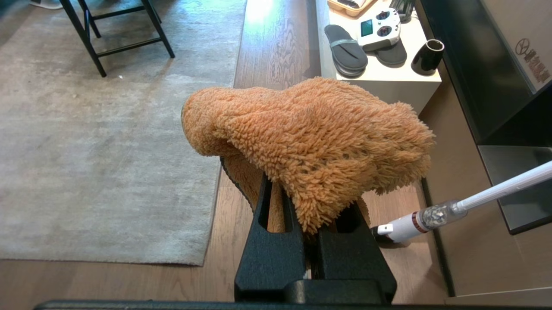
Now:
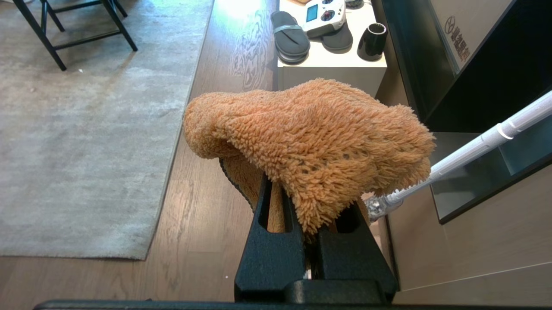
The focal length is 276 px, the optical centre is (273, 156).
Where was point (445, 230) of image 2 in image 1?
[517, 240]
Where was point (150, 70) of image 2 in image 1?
[189, 77]
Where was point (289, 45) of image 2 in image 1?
[348, 60]
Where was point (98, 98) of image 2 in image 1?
[140, 105]
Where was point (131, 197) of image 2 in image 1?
[183, 204]
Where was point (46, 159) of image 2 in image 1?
[95, 165]
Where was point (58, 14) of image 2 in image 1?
[96, 21]
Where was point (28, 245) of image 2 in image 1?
[86, 251]
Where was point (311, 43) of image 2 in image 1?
[368, 57]
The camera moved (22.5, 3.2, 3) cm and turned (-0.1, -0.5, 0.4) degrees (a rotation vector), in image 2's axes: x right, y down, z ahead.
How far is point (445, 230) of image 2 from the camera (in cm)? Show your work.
Match in image 1: (517, 240)
Lens distortion: too large to triangulate
Depth: about 68.1 cm
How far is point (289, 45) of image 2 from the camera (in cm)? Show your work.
Match in image 1: (348, 60)
Lens distortion: small
With the camera's turn undone = (348, 60) rotated by (0.1, 0.5, -0.4) degrees = (350, 59)
Shift in x = 350 - 289 = 61 px
Pixels from centre = 350 - 273 = 77 px
Depth = (focal length * move right - pixels from centre * move ahead) / shift = (276 * 22.5 - 77 * 3) / 61 = (6210 - 231) / 61 = 5979 / 61 = 98.0 cm
